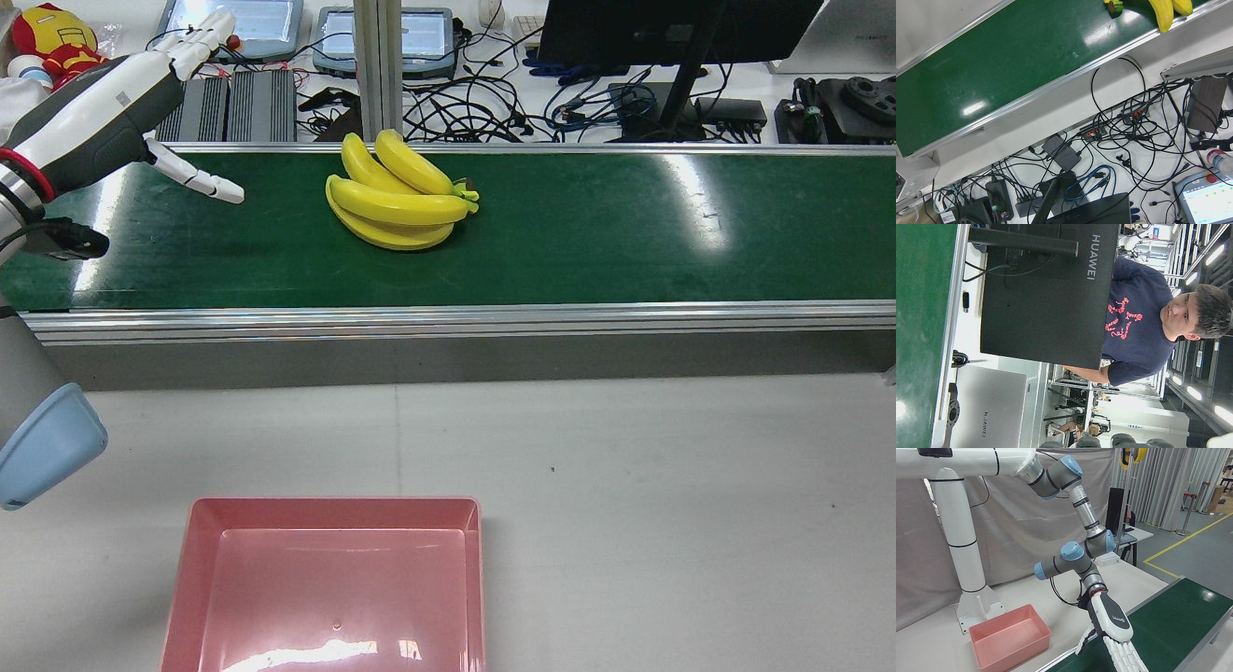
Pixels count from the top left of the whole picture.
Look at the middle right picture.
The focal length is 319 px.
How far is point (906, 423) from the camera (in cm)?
29.1
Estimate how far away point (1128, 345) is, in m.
1.078
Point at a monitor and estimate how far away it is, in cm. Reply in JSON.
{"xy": [1049, 284], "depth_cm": 75.6}
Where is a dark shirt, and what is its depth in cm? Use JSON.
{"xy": [1142, 325], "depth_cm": 106.1}
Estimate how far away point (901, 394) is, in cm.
27.7
